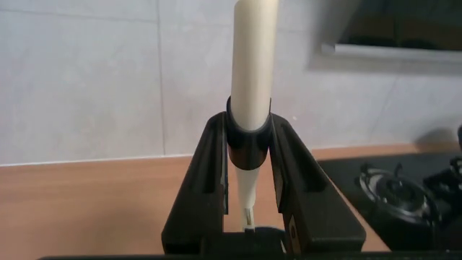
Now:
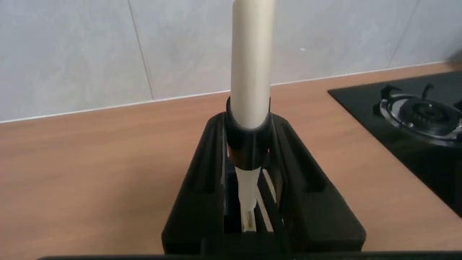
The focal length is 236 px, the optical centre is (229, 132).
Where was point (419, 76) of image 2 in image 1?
[393, 154]
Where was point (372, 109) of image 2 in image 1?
[353, 180]
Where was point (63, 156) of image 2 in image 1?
[81, 202]
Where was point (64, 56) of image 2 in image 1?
[96, 112]
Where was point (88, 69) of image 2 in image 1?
[113, 124]
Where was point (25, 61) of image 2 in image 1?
[62, 113]
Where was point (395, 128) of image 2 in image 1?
[372, 201]
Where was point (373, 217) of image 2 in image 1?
out of view
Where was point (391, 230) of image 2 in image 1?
out of view
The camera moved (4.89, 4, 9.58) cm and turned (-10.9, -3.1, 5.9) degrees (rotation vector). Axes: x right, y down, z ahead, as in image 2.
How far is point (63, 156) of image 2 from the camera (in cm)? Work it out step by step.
Match in image 1: (81, 202)
Lens distortion: small
Without the rotation = (81, 202) rotated by (10.9, 3.1, -5.9) degrees = (109, 167)
Shift in x = 109 − 63 = 46 px
Pixels from centre = 109 − 229 = -120 px
Depth = (focal length × move right − pixels from centre × move ahead) ÷ shift = (236 × 4.89 − (-120) × 9.58) ÷ 46 = (1154.04 − (-1149.6)) ÷ 46 = 2303.64 ÷ 46 = 50.1 cm
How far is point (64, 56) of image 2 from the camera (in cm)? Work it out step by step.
Match in image 1: (96, 112)
Lens distortion: small
Without the rotation = (96, 112) rotated by (10.9, 3.1, -5.9) degrees = (105, 80)
Shift in x = 105 − 64 = 41 px
Pixels from centre = 105 − 229 = -124 px
Depth = (focal length × move right − pixels from centre × move ahead) ÷ shift = (236 × 4.89 − (-124) × 9.58) ÷ 41 = (1154.04 − (-1187.92)) ÷ 41 = 2341.96 ÷ 41 = 57.1 cm
